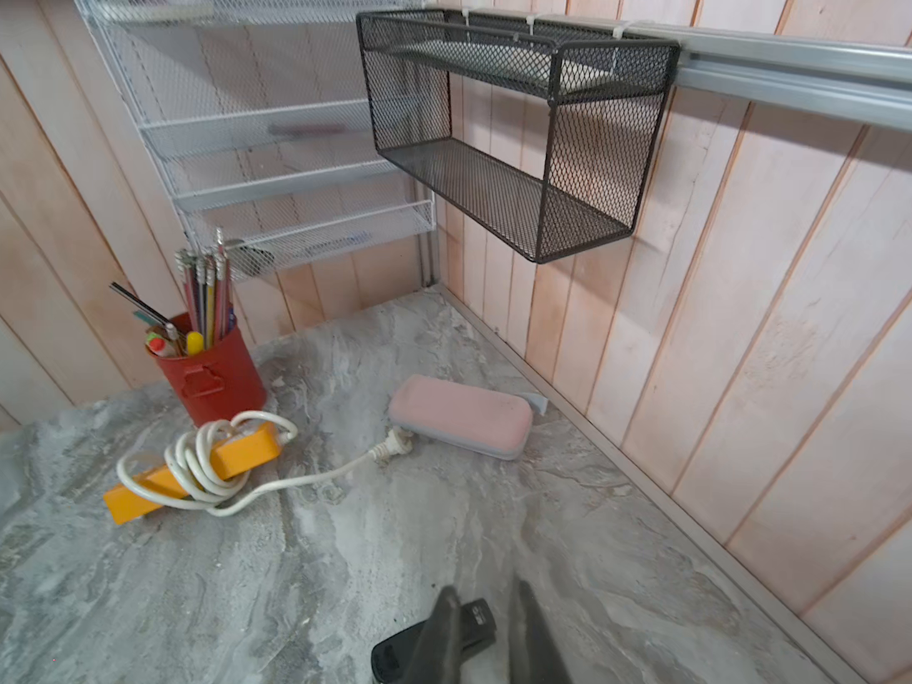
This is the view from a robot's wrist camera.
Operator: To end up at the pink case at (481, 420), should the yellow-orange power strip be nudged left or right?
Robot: Right.
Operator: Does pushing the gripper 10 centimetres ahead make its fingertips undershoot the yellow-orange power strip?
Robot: Yes.
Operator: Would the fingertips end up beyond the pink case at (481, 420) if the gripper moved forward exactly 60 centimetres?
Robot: Yes.
